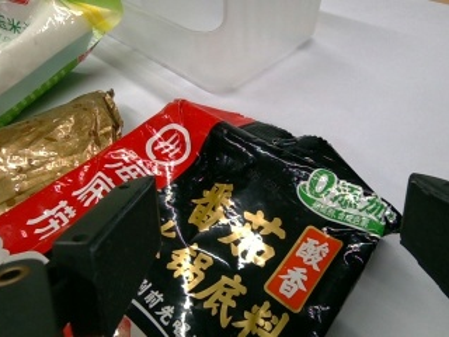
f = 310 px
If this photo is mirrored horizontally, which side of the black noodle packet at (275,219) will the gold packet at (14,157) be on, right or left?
Right
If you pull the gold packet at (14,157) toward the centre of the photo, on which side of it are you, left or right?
Right
